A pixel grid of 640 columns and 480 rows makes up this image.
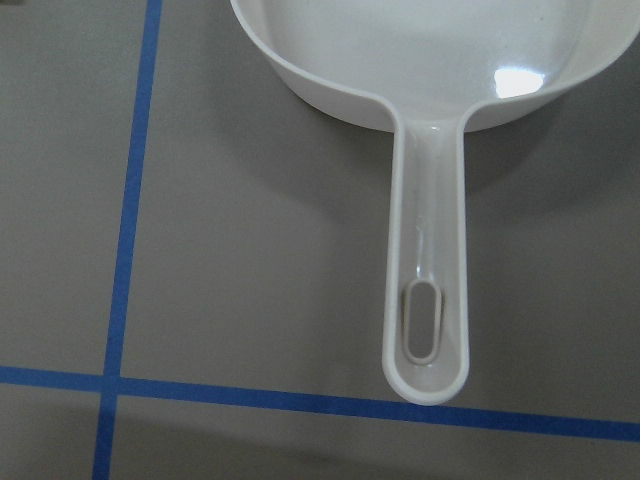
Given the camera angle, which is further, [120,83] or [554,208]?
[120,83]

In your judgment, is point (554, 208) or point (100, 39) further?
point (100, 39)

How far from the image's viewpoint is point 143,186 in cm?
28.2

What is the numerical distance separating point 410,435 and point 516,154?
17.0 cm

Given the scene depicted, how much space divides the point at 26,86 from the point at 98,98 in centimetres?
5.0

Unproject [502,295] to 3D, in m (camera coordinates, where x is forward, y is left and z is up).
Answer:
(0.260, -0.102, -0.030)

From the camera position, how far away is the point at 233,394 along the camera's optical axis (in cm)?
26.5

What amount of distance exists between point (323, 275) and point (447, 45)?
156mm

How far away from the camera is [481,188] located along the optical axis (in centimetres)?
26.8

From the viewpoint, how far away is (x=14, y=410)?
0.894 ft

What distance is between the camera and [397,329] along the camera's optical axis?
0.18m

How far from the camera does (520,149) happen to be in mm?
269

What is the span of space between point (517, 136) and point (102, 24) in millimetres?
267

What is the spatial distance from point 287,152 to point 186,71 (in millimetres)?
83

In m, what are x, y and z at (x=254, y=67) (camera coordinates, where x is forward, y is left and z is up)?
(0.286, 0.041, 0.108)

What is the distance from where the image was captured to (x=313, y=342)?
26.5 centimetres

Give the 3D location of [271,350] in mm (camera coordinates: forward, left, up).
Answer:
(266, 28, -62)

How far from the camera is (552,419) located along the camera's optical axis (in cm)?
25.1

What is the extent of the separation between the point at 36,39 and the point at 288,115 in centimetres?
17.4

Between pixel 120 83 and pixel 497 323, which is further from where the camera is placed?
pixel 120 83

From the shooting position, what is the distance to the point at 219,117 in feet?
0.93
